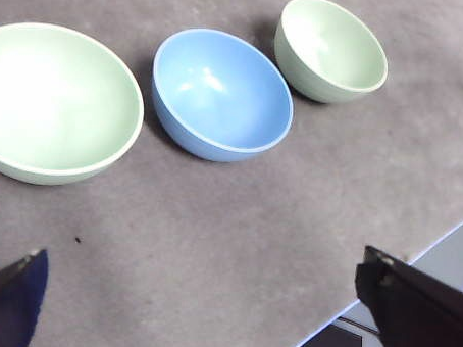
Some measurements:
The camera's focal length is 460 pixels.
<question>If you guide a person facing the camera toward the pale green bowl @ [46, 101] by clock directions, with 12 straight ahead, is it closer to 9 o'clock or 3 o'clock?</question>
<answer>3 o'clock</answer>
<question>If the photo were rotated a quarter turn counterclockwise, would the pale green bowl @ [46, 101] end up nearer the top or bottom?</question>
<answer>bottom</answer>
